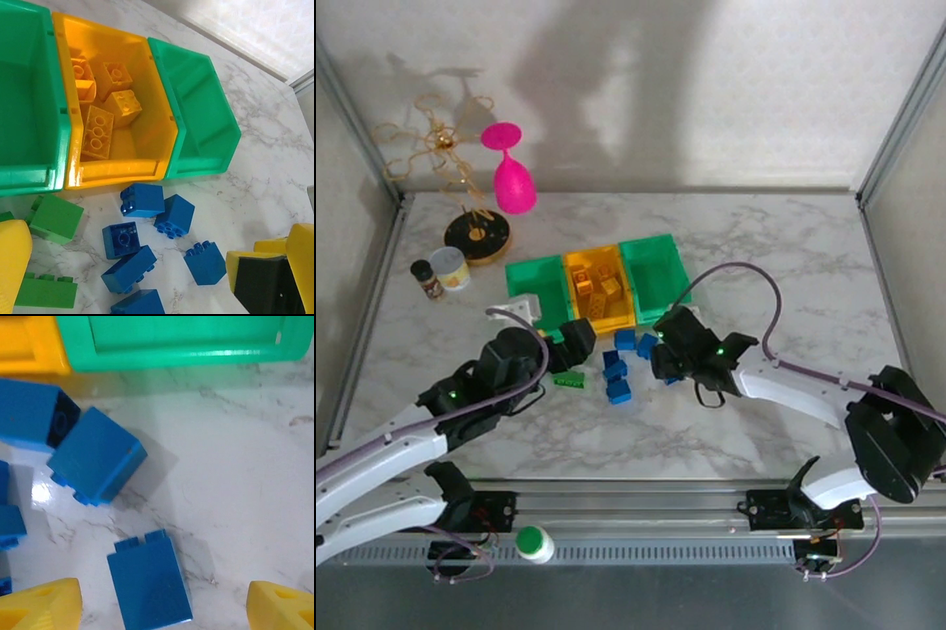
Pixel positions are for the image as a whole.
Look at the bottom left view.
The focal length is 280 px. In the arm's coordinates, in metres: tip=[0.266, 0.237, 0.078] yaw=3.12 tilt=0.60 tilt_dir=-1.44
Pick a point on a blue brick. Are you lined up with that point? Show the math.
Blue brick: at (149, 580)
Going straight down, the gripper lands at: (172, 578)
Offset right in the picture ≈ -0.011 m
Offset up in the picture ≈ -0.001 m
Picture right, in the arm's axes = (cos(yaw), sin(yaw)) = (cos(3.12), sin(3.12)) = (-1.000, 0.022)
Picture up, in the arm's axes = (-sin(yaw), cos(yaw)) = (-0.022, -1.000)
Move = offset right × picture right + offset up × picture up = -0.011 × (-1.000, 0.022) + (-0.001) × (-0.022, -1.000) = (0.011, 0.001) m
New position = tip + move = (0.266, 0.237) + (0.011, 0.001) = (0.277, 0.238) m
Distance to move = √(0.011² + 0.001²) = 0.011 m
Lined up (within 0.02 m)? 0.011 < 0.02, so yes
